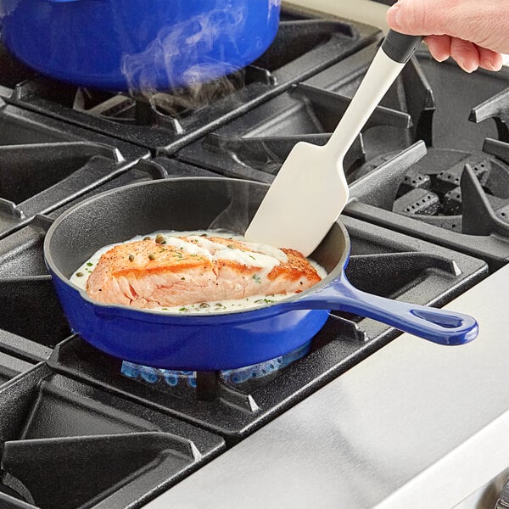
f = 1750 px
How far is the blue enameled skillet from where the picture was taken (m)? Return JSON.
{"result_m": 0.967}
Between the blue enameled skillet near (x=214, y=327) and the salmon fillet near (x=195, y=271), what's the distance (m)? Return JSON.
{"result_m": 0.068}
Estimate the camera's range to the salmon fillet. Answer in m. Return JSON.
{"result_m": 1.026}
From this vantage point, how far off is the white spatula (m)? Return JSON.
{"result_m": 1.097}
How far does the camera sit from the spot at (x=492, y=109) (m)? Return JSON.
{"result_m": 1.320}
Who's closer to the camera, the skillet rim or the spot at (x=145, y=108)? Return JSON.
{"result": "skillet rim"}
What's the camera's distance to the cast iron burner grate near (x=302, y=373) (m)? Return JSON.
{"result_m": 1.017}
